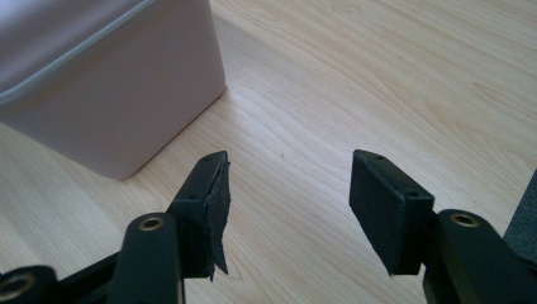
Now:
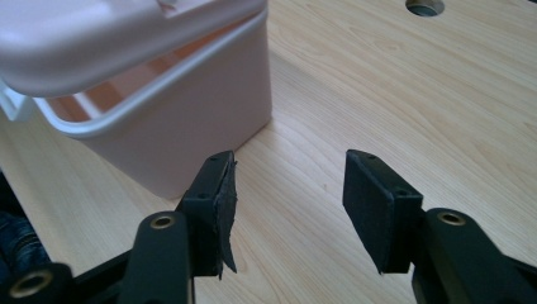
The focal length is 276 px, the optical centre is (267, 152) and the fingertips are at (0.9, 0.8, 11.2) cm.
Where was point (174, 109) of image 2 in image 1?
[104, 76]
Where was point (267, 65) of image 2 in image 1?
[212, 27]
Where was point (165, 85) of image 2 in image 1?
[85, 45]
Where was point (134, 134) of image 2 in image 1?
[58, 105]
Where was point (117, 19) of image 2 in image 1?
out of view
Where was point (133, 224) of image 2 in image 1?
[82, 210]
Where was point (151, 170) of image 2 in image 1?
[89, 148]
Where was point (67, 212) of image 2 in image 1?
[4, 202]
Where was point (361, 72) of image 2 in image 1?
[317, 37]
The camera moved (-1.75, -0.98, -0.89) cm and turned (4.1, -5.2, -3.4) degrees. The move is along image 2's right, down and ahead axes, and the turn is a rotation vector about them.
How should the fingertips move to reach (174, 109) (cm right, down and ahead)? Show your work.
Match in image 1: (104, 76)
Lens distortion: small
Without the rotation = (104, 76) rotated by (-4.1, 5.2, 3.4) degrees = (142, 92)
Disparity in x = 142 - 174 = -32 px
Pixels from centre = 142 - 267 = -125 px
Depth = (focal length * move right - pixels from centre * move ahead) / disparity = (276 * (-1.75) - (-125) * (-0.89)) / (-32) = (-483 - 111.25) / (-32) = -594.25 / (-32) = 18.6 cm
Right of the camera = (x - centre x) * depth / focal length = (174 - 267) * 18.6 / 276 = -6.3 cm
Down from the camera = (y - centre y) * depth / focal length = (109 - 152) * 18.6 / 276 = -2.9 cm
Offset = (right, down, depth) - fingertips = (-6.3, -2.9, 18.6) - (0.9, 0.8, 11.2) = (-7.2, -3.7, 7.4) cm
Would closing now pinch that exact spot? no
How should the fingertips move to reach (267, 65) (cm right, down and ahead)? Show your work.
Match in image 1: (212, 27)
Lens distortion: small
Without the rotation = (212, 27) rotated by (-4.1, 5.2, 3.4) degrees = (245, 49)
Disparity in x = 245 - 267 = -22 px
Pixels from centre = 245 - 267 = -22 px
Depth = (focal length * move right - pixels from centre * move ahead) / disparity = (276 * (-1.75) - (-22) * (-0.89)) / (-22) = (-483 - 19.58) / (-22) = -502.58 / (-22) = 22.8 cm
Right of the camera = (x - centre x) * depth / focal length = (267 - 267) * 22.8 / 276 = 0.0 cm
Down from the camera = (y - centre y) * depth / focal length = (65 - 152) * 22.8 / 276 = -7.2 cm
Offset = (right, down, depth) - fingertips = (0.0, -7.2, 22.8) - (0.9, 0.8, 11.2) = (-0.9, -8.0, 11.6) cm
Would closing now pinch that exact spot? no
